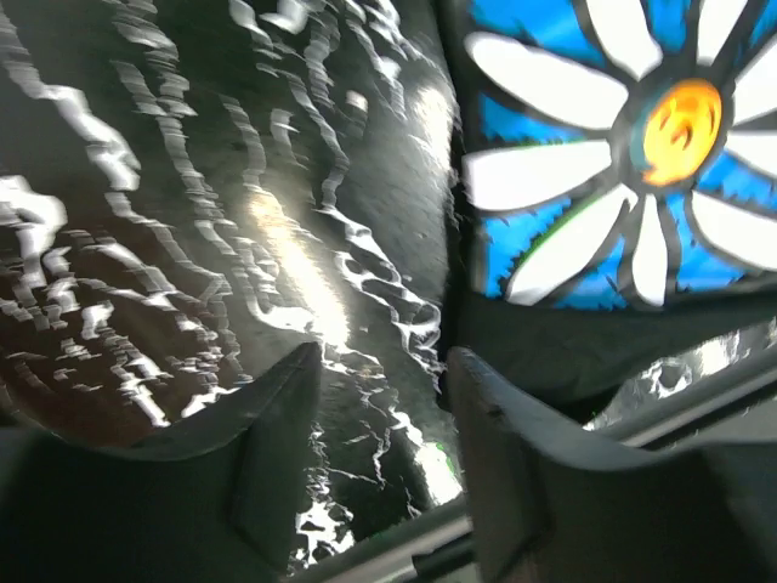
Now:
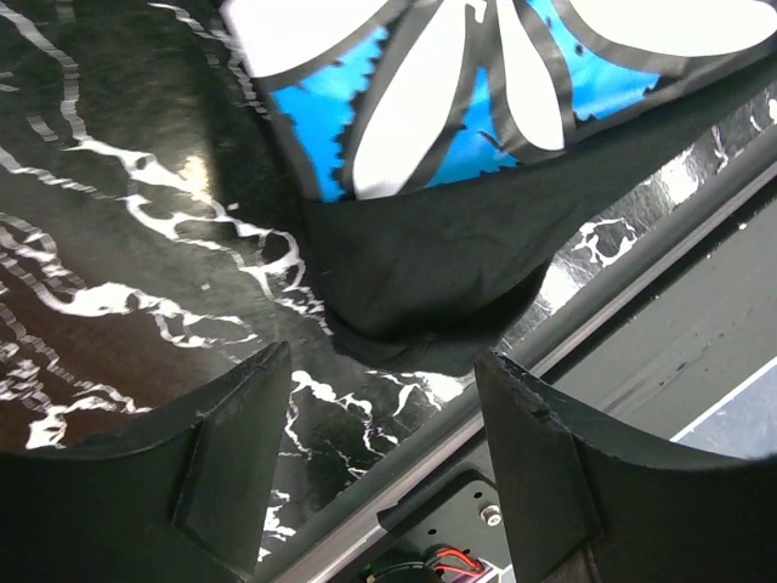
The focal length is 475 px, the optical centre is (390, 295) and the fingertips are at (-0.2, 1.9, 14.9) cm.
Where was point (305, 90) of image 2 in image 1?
[507, 224]
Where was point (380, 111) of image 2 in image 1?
[545, 247]
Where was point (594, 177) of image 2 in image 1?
[679, 332]
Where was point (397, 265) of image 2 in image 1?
[521, 354]
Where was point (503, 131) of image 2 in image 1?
[622, 281]
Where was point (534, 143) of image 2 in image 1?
[643, 296]
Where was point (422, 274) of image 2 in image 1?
[536, 365]
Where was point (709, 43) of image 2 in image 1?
out of view
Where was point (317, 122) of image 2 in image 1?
[505, 244]
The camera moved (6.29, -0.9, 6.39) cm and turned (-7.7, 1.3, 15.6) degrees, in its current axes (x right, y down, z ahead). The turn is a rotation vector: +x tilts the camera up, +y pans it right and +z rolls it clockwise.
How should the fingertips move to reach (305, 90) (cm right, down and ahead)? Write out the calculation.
Match in image 1: (507, 224)
Lens distortion: small
With the camera's turn undone = (507, 224) rotated by (7.7, -1.3, -15.6) degrees = (467, 130)
Disparity in x = 467 - 305 = 162 px
Pixels from centre = 467 - 390 = 77 px
Depth = (focal length * move right - pixels from centre * move ahead) / disparity = (475 * 6.29 - 77 * 6.39) / 162 = (2987.75 - 492.03) / 162 = 2495.72 / 162 = 15.4 cm
Right of the camera = (x - centre x) * depth / focal length = (305 - 390) * 15.4 / 475 = -2.8 cm
Down from the camera = (y - centre y) * depth / focal length = (90 - 295) * 15.4 / 475 = -6.6 cm
Offset = (right, down, depth) - fingertips = (-2.8, -6.6, 15.4) - (-0.2, 1.9, 14.9) = (-2.6, -8.5, 0.5) cm
Would the fingertips close on that exact spot? no
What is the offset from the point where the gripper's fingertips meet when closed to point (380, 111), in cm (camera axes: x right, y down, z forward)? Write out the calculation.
Match in image 1: (545, 247)
Lens distortion: small
With the camera's turn undone = (545, 247) rotated by (7.7, -1.3, -15.6) degrees = (510, 143)
Disparity in x = 510 - 380 = 130 px
Pixels from centre = 510 - 390 = 120 px
Depth = (focal length * move right - pixels from centre * move ahead) / disparity = (475 * 6.29 - 120 * 6.39) / 130 = (2987.75 - 766.8) / 130 = 2220.95 / 130 = 17.1 cm
Right of the camera = (x - centre x) * depth / focal length = (380 - 390) * 17.1 / 475 = -0.4 cm
Down from the camera = (y - centre y) * depth / focal length = (111 - 295) * 17.1 / 475 = -6.6 cm
Offset = (right, down, depth) - fingertips = (-0.4, -6.6, 17.1) - (-0.2, 1.9, 14.9) = (-0.2, -8.5, 2.2) cm
Would the fingertips close on that exact spot? no
